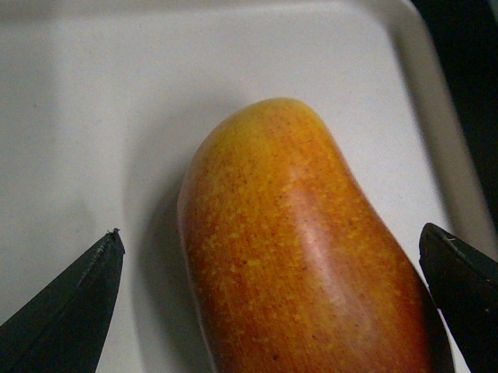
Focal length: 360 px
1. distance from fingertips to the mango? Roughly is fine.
Roughly 2 cm.
